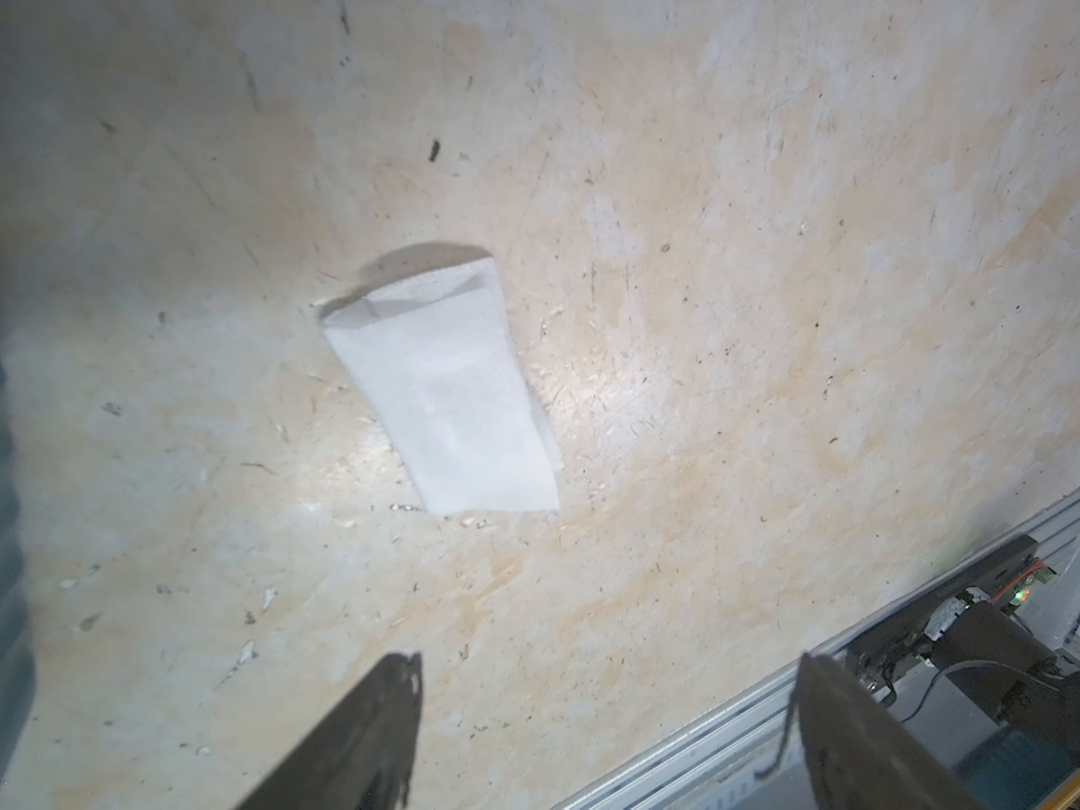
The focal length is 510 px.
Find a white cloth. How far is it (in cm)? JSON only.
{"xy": [422, 344], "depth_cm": 13.8}
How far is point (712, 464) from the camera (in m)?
0.224
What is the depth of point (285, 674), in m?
0.174
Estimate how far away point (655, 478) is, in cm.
21.2
